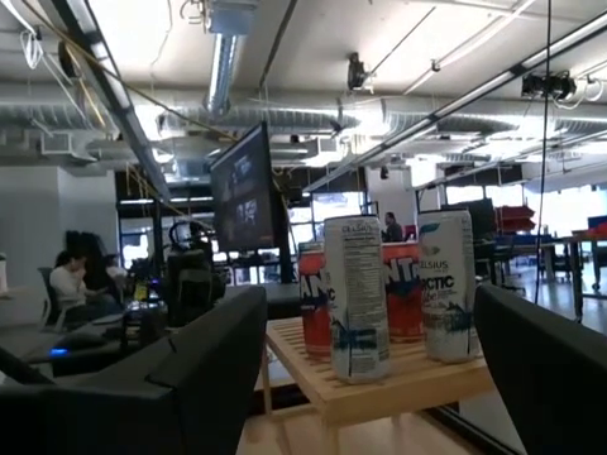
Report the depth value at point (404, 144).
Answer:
5.11 m or so.
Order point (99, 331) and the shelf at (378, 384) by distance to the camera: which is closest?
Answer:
The shelf at (378, 384), by the look of it.
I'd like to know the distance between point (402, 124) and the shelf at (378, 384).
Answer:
That's roughly 4.37 m.
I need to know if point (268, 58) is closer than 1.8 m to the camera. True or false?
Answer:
false
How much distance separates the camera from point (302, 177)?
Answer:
Estimated at 5.13 m.
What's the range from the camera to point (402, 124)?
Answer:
Point (402, 124) sits about 4.42 m away.
